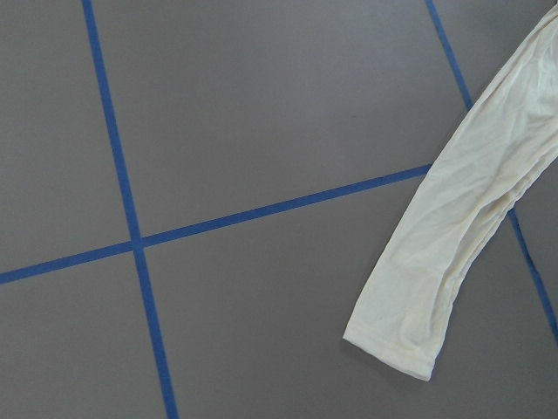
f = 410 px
**At what distance from the camera does the spot at (35, 358) appear? (in meters) A rough figure will do.**
approx. 0.36 m

**What depth would a depth sensor at the camera report for the spot at (532, 371)? (in meters) A rough figure will do.**
approx. 0.42 m

**Checking: how far is the spot at (31, 227) from my camera right now? (in meters) A rough figure will do.**
approx. 0.39 m

**Depth reading at the spot at (46, 360)? (in meters) A rough figure will do.**
approx. 0.37 m

**Estimate depth: the spot at (23, 133). (in meters) A rough figure will do.**
approx. 0.41 m

**Where along the depth axis is the spot at (226, 177), counting from the camera? (in meters) A rough figure will do.**
approx. 0.42 m

